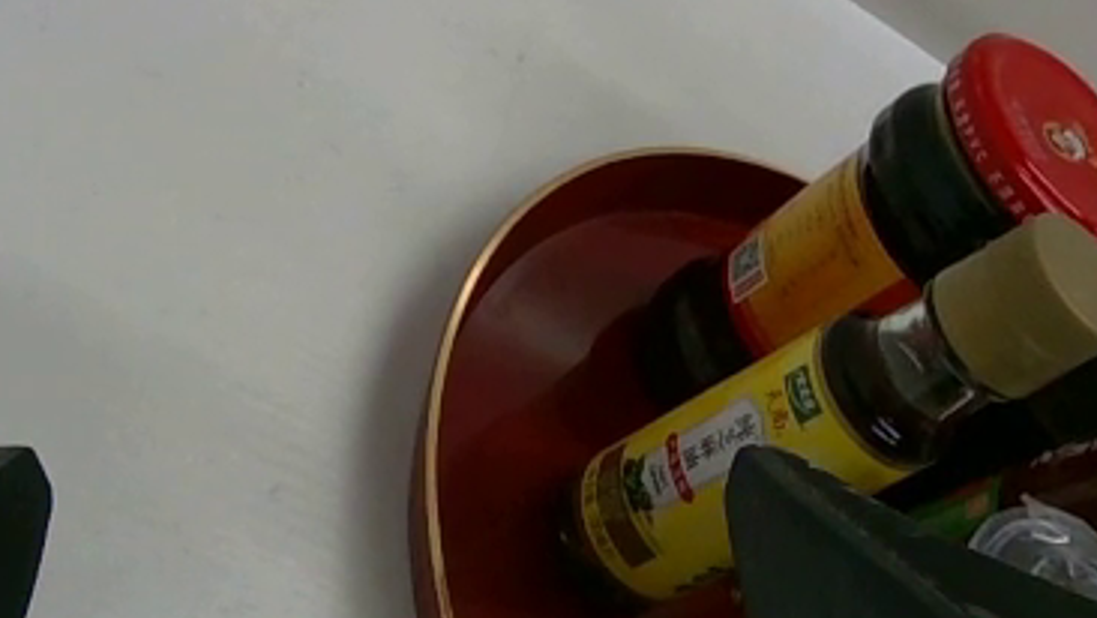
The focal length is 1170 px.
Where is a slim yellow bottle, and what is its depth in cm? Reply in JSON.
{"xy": [870, 394], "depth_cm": 23.9}
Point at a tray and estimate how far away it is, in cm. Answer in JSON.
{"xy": [532, 394], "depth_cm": 34.2}
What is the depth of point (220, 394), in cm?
29.7
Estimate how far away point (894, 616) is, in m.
0.097
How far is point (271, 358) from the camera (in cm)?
30.9
